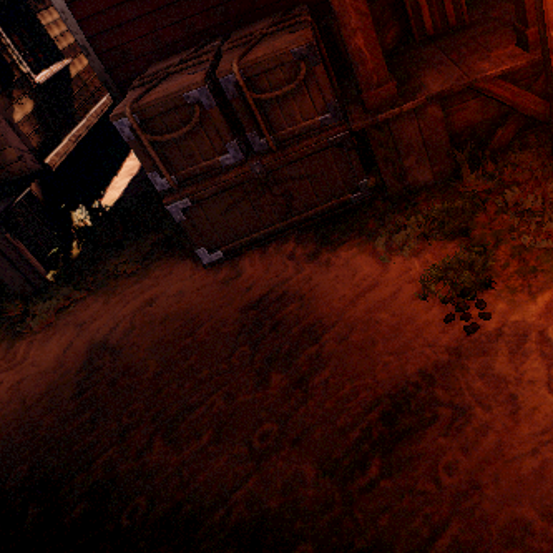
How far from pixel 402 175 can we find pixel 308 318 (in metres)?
1.90

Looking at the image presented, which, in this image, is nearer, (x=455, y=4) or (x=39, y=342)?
(x=455, y=4)

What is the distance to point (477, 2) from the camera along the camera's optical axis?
662 cm

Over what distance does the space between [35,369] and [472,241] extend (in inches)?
180

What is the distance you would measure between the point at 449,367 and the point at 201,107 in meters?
3.45

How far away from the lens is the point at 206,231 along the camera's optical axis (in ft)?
19.5

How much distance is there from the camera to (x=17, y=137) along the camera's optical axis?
26.9 ft

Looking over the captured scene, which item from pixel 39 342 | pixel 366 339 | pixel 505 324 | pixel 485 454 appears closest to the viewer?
pixel 485 454

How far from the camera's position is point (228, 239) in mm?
6014

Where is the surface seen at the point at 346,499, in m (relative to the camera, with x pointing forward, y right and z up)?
(3.15, 0.43, -1.33)

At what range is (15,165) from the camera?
8.46m

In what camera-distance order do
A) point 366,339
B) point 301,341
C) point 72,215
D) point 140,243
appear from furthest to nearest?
1. point 72,215
2. point 140,243
3. point 301,341
4. point 366,339

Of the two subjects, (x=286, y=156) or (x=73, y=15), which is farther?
(x=73, y=15)

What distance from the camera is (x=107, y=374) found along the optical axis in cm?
538

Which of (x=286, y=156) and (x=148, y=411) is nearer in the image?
(x=148, y=411)

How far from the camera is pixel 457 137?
17.5 ft

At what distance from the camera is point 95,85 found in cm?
1101

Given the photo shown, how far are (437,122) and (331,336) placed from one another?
2.43 metres

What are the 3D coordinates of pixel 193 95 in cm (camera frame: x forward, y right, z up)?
(524, -73, 170)

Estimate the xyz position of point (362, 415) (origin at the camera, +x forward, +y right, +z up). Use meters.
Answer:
(3.57, 0.60, -0.95)

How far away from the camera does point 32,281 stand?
7.32m

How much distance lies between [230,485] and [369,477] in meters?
0.99

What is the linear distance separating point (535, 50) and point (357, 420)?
3795 mm
